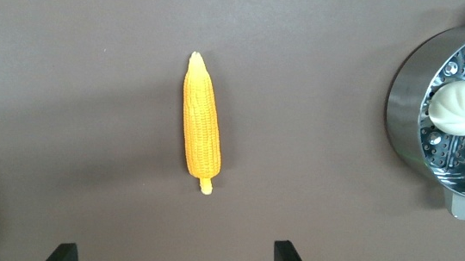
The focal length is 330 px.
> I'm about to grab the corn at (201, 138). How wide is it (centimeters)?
4.8
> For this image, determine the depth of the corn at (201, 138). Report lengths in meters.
0.476
